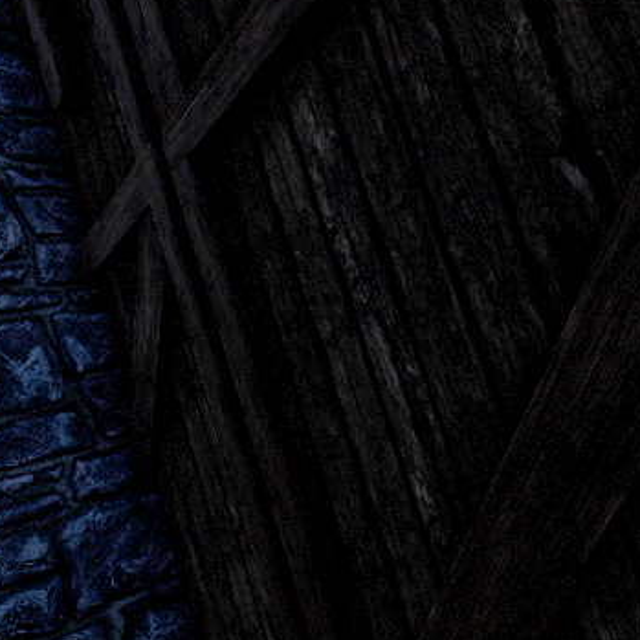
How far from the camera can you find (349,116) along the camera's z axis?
1883mm

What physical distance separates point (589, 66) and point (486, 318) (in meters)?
0.64

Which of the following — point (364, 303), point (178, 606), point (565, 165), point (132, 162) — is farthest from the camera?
point (178, 606)

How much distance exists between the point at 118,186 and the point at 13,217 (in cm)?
81

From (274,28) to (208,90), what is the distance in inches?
18.0

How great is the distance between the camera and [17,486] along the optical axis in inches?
125

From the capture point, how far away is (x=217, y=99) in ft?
7.46

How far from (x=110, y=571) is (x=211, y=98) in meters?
2.63

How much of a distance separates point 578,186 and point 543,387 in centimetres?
48

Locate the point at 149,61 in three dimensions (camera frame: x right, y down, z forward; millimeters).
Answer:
(-754, -1143, 2655)

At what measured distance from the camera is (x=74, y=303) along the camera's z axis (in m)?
3.67

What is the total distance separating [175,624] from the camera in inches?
135

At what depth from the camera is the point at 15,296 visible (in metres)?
3.48

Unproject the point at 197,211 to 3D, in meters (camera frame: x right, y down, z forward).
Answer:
(-0.52, -0.46, 2.52)

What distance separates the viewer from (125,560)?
11.1ft

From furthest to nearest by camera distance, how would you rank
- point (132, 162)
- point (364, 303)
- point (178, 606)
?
point (178, 606) → point (132, 162) → point (364, 303)

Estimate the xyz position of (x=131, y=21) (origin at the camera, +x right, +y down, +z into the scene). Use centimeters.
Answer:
(-86, -135, 272)

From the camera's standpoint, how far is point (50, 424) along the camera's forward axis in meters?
3.38

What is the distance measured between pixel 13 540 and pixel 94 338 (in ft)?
4.01

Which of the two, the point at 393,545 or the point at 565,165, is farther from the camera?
the point at 393,545

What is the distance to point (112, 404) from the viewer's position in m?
3.62

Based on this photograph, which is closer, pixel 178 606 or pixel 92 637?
pixel 92 637

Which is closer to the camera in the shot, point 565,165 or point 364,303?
point 565,165
